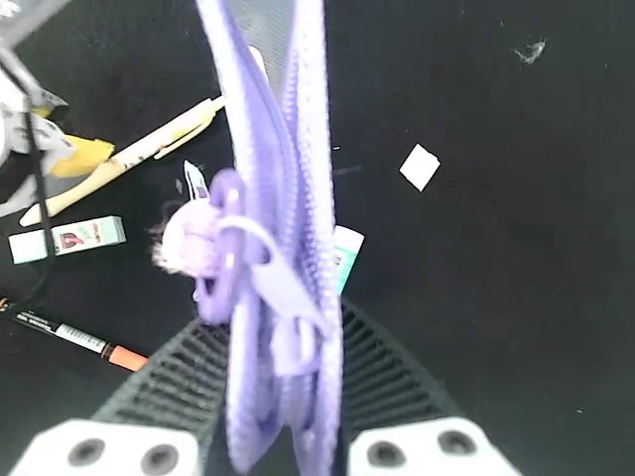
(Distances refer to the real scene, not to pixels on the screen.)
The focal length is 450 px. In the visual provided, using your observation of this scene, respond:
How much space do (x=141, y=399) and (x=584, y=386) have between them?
342mm

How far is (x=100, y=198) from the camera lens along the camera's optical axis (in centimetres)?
28.4

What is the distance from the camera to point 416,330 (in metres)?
0.311

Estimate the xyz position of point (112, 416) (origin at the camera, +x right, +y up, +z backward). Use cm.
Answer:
(-3.6, -3.3, -8.2)

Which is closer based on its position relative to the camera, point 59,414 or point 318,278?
point 318,278

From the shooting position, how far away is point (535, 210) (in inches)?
12.65

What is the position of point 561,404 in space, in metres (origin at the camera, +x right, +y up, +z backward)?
(0.180, -0.123, -0.323)

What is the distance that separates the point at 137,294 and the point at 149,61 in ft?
0.487

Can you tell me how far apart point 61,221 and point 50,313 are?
0.058 m

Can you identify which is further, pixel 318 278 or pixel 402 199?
pixel 402 199

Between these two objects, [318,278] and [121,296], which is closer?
[318,278]

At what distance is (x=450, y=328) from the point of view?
314 mm

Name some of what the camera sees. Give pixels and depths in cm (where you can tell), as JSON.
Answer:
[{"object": "purple pouch", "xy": [269, 149]}, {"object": "little clip", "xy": [195, 180], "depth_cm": 29.1}, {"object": "small white scrap", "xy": [419, 165], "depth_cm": 31.1}, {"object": "green-and-white eraser", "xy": [68, 239], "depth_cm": 27.1}, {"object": "orange-capped marker", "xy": [74, 338], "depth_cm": 27.6}]

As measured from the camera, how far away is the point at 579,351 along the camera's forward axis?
1.066 feet

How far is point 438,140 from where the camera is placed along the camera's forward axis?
0.313 m

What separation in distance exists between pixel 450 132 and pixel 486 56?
0.060 metres

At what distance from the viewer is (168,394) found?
89mm

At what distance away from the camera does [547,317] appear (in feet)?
1.058
